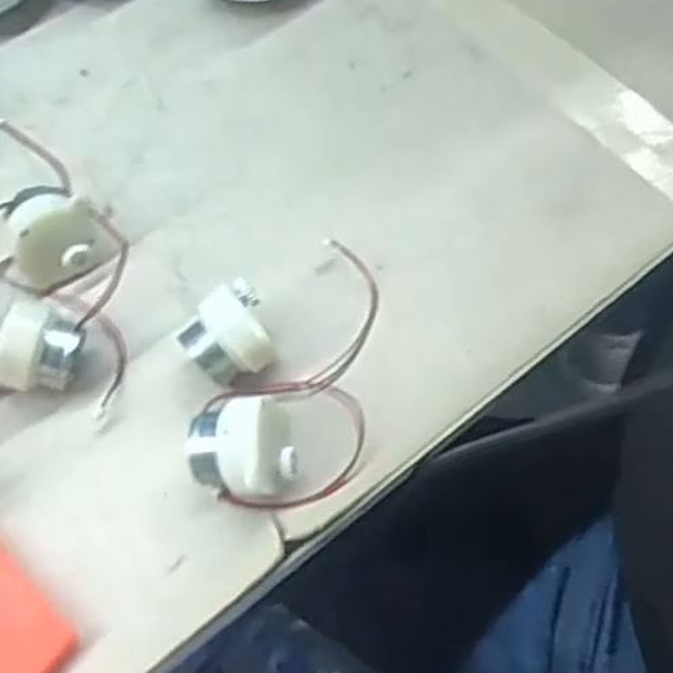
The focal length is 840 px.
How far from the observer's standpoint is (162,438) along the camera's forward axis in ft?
0.944

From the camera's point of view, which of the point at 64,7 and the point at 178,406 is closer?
the point at 178,406

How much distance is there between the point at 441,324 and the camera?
12.48 inches

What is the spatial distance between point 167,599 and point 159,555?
0.014 m

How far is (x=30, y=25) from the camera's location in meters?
0.379

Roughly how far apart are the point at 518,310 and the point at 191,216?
0.132 m

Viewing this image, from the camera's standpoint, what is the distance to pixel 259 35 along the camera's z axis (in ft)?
1.235

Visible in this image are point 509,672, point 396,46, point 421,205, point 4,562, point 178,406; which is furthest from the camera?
point 509,672

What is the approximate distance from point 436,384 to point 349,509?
0.057 meters

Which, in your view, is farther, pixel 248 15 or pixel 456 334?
pixel 248 15

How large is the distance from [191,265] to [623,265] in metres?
0.167

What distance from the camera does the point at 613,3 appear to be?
38.3 cm

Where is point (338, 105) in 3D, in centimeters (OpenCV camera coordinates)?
(0.1, -10.0, 36.1)

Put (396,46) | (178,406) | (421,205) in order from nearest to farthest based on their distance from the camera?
1. (178,406)
2. (421,205)
3. (396,46)

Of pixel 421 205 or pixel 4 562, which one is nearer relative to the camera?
pixel 4 562

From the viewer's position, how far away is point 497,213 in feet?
1.110

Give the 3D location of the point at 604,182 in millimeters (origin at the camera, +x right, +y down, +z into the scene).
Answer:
(109, -63, 346)

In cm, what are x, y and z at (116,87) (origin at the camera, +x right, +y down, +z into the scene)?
(-9.6, -10.9, 35.9)

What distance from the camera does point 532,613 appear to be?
1.368 ft

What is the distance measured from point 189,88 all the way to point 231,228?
0.076 meters

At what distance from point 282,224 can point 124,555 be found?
13.9 centimetres

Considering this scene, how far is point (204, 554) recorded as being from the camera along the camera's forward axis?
0.272 m

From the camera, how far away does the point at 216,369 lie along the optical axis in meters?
0.284
